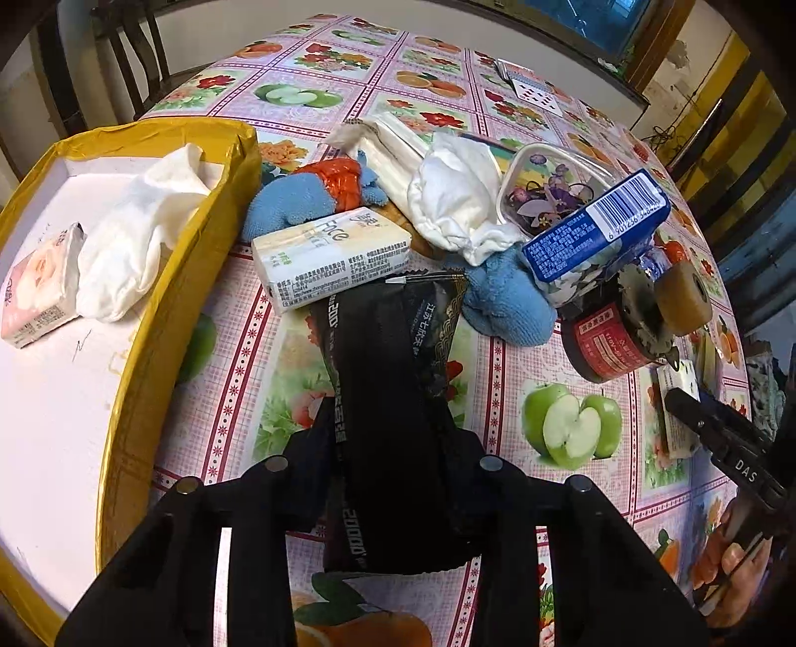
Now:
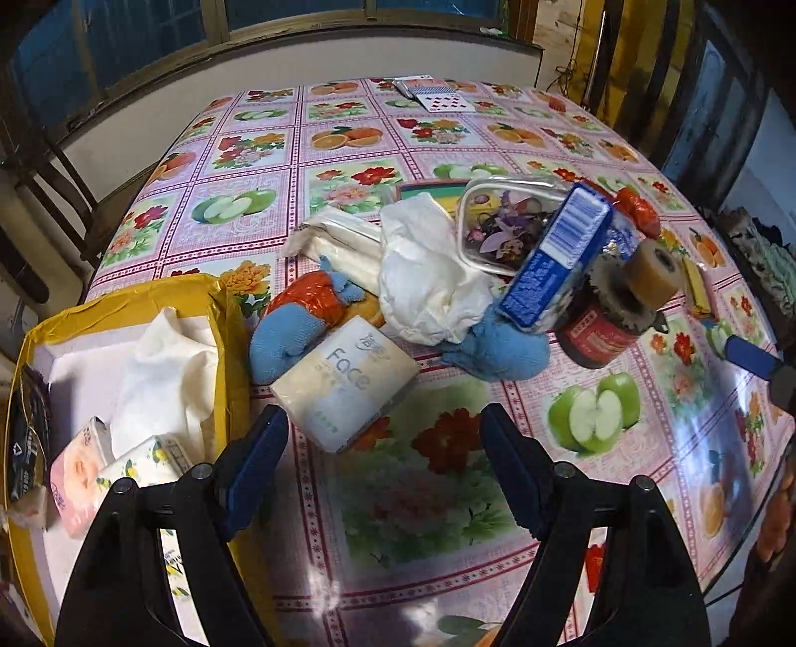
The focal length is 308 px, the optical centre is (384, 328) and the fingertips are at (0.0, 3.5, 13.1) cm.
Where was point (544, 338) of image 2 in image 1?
[552, 313]
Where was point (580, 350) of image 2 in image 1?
[582, 351]
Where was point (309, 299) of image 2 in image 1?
[330, 175]
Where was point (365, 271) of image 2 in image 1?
[397, 183]
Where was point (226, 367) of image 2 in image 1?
[221, 195]
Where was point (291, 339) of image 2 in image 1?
[296, 207]
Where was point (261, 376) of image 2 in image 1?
[250, 233]
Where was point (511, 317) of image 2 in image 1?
[531, 265]
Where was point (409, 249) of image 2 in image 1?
[454, 162]
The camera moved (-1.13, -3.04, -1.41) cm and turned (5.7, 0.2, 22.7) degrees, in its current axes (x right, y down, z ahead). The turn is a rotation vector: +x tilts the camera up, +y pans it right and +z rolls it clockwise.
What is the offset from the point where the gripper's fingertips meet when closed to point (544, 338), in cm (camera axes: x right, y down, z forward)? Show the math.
Match in image 1: (552, 313)
Lens distortion: too large to triangulate
Depth ≈ 13.7 cm
Right of the camera ≈ 7.9 cm
Down from the camera ≈ 0.5 cm
Offset = (right, down, depth) − fingertips = (7.9, 0.5, 13.7) − (0.0, 3.5, 13.1) = (7.9, -3.0, 0.6) cm
Would the fingertips close on that exact spot? no
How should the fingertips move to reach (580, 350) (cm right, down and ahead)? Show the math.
Match in image 1: (582, 351)
Lens distortion: too large to triangulate
Depth ≈ 16.0 cm
Right of the camera ≈ 12.0 cm
Down from the camera ≈ 1.4 cm
Offset = (right, down, depth) − fingertips = (12.0, 1.4, 16.0) − (0.0, 3.5, 13.1) = (12.0, -2.1, 2.9) cm
Would the fingertips close on that exact spot? no
